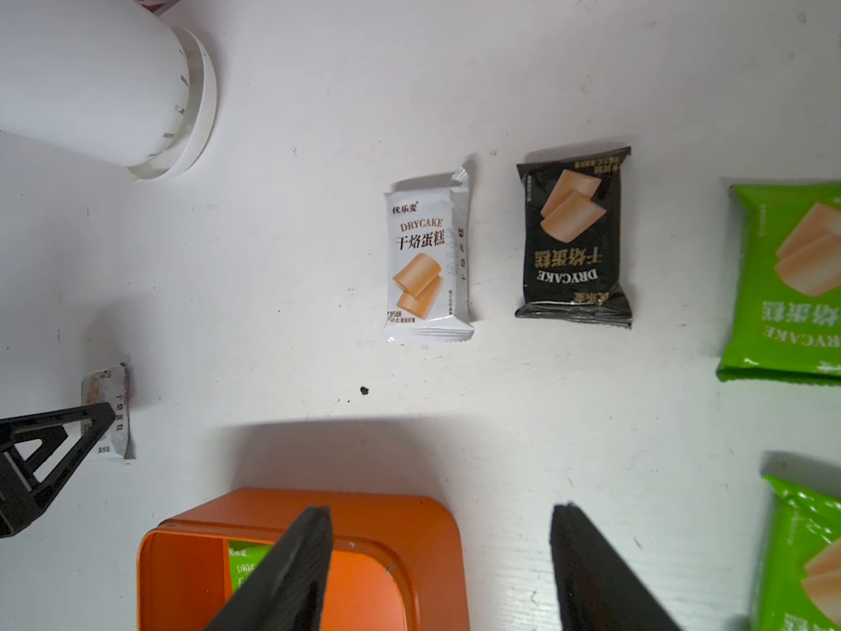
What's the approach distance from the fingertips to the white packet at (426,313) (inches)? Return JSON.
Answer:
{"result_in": 5.0}
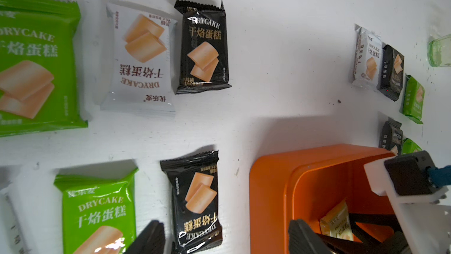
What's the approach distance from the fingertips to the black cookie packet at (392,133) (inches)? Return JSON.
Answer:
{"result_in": 8.7}
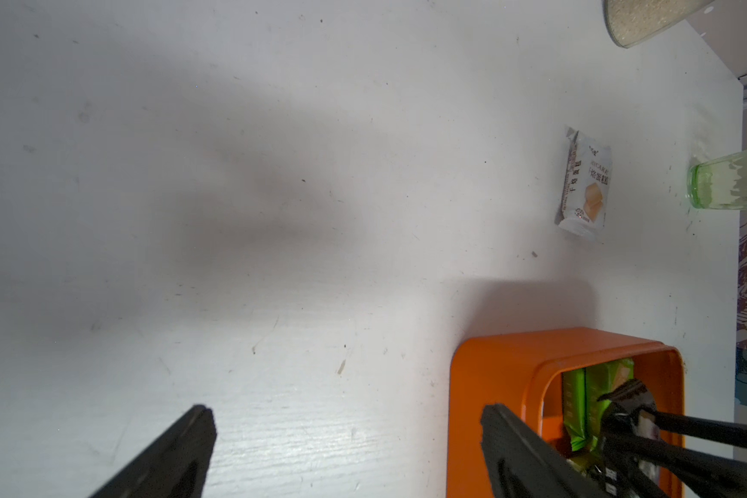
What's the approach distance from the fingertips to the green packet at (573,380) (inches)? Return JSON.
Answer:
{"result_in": 4.1}
